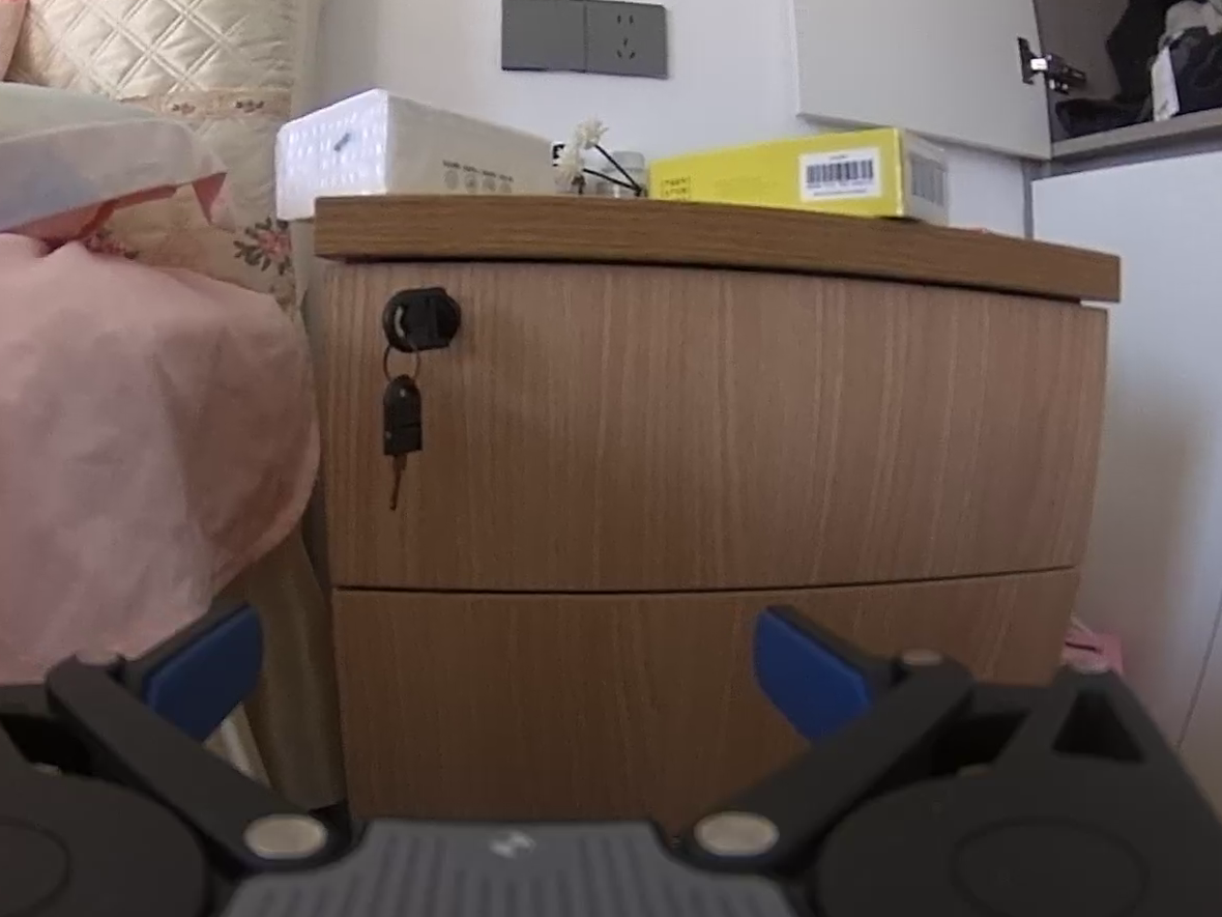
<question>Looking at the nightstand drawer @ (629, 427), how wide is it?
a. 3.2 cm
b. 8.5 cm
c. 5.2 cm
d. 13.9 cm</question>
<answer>d.</answer>
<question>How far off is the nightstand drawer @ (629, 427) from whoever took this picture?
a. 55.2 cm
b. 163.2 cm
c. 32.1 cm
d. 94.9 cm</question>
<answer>c.</answer>
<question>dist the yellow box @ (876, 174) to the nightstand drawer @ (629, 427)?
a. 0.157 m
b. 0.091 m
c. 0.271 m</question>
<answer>a.</answer>
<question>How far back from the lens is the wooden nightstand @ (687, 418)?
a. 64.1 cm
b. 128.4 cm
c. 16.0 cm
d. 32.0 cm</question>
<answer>d.</answer>
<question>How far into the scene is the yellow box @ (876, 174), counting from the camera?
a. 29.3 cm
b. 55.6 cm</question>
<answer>a.</answer>
